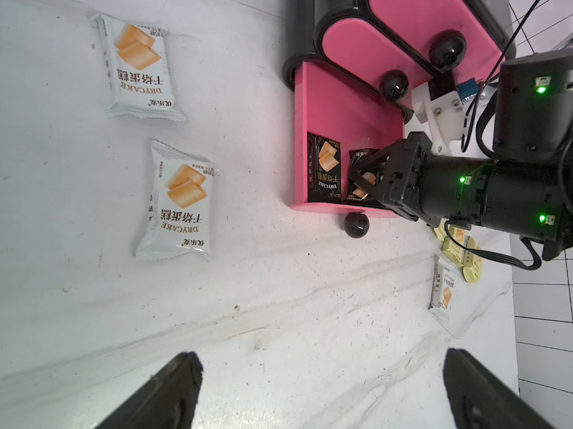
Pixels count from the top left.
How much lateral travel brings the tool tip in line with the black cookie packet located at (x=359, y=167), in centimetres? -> 5.3 cm right or so.
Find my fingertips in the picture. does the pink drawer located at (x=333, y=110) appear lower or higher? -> The pink drawer located at (x=333, y=110) is higher in the picture.
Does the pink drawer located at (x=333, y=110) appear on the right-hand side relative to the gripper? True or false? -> true
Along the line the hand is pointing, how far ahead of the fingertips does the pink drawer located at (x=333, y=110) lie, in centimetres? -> About 25.8 cm along the axis.
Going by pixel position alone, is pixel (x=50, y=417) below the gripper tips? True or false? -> True.
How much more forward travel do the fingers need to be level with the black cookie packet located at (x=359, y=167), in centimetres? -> Approx. 21.1 cm.
